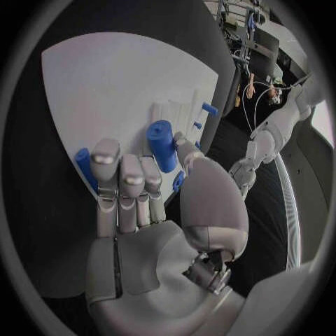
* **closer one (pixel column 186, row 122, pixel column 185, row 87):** pixel column 185, row 87
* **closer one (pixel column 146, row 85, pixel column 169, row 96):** pixel column 146, row 85
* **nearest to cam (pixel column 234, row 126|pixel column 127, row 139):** pixel column 127, row 139
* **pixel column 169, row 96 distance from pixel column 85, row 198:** 174 mm
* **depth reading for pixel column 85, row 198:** 96 mm
